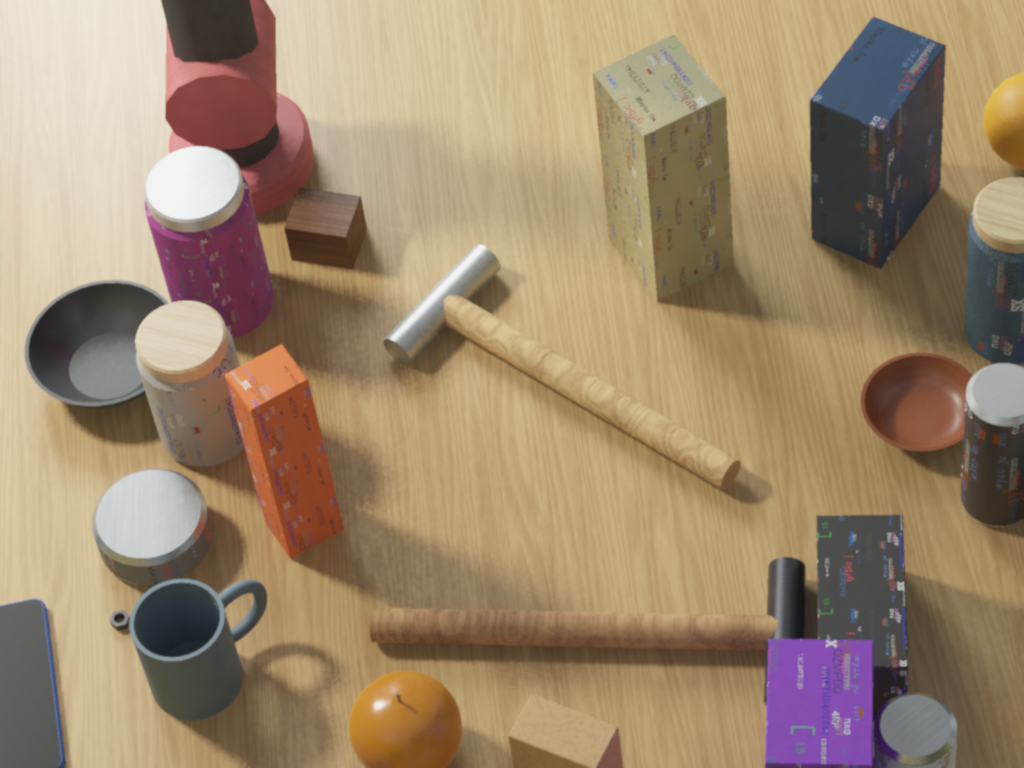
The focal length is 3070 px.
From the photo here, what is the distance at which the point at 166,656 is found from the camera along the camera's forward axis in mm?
2197

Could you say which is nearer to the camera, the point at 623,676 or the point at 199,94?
the point at 623,676

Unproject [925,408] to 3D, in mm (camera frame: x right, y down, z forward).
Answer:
(305, 18, 2265)

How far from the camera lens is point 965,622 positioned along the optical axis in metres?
2.160

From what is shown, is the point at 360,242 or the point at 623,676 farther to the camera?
the point at 360,242

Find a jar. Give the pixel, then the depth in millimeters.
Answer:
[190,382], 2211 millimeters

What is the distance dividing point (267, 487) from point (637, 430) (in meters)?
0.280

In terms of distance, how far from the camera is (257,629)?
220.8 cm

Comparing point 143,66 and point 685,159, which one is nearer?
point 685,159

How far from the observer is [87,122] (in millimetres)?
2510

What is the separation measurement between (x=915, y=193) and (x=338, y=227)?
443 millimetres

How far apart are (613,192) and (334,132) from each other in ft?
0.910

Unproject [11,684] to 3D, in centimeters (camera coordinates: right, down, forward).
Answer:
(-35.7, 21.4, 218.9)

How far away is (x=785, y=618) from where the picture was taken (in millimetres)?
2144

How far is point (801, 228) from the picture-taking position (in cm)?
238.0

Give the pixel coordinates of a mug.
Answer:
[192, 644]

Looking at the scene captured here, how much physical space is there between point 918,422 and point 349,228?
463 mm

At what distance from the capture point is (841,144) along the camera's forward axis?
2259 millimetres

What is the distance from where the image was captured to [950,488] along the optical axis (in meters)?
2.227
